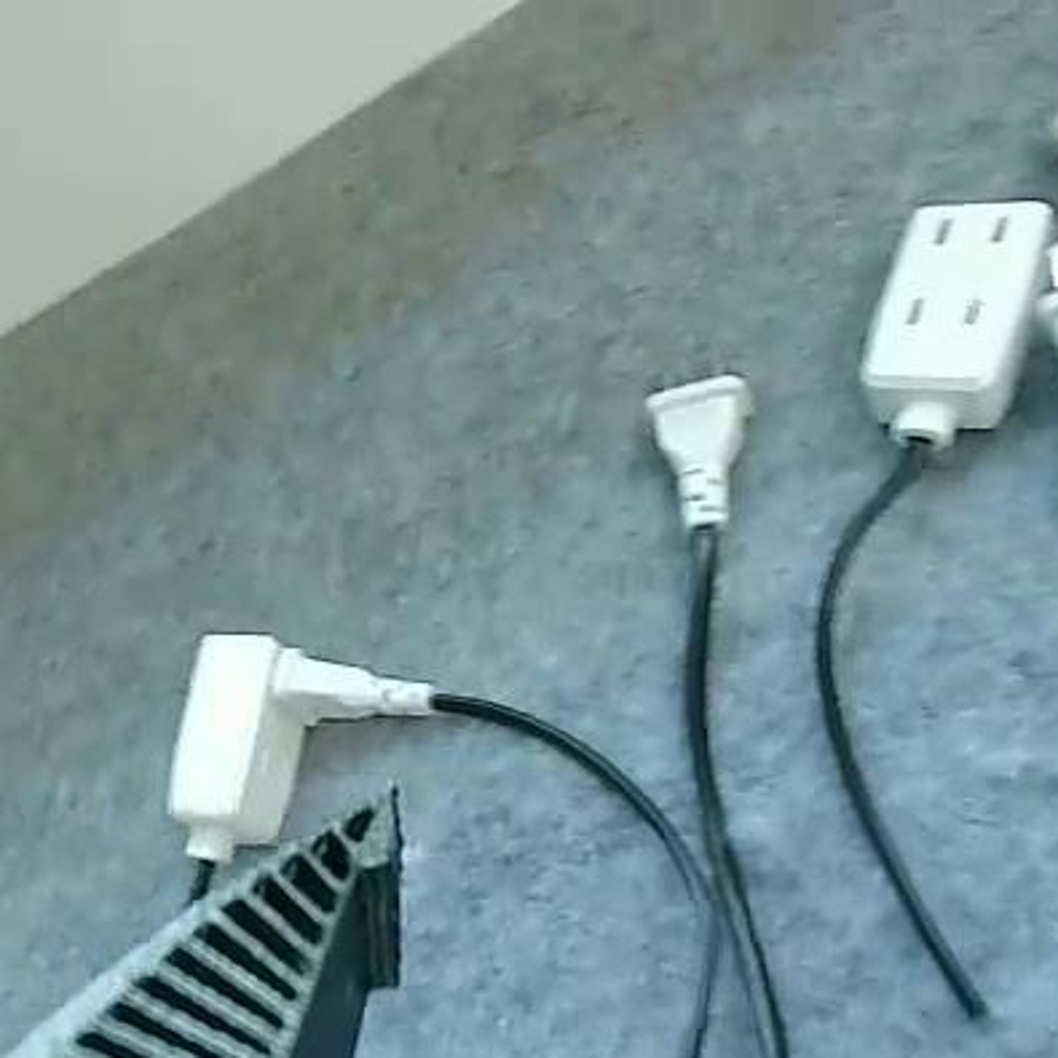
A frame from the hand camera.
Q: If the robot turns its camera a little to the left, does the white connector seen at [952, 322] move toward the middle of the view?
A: no
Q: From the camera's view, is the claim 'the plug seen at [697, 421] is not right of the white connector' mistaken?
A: no
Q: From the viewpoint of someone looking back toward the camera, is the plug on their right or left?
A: left
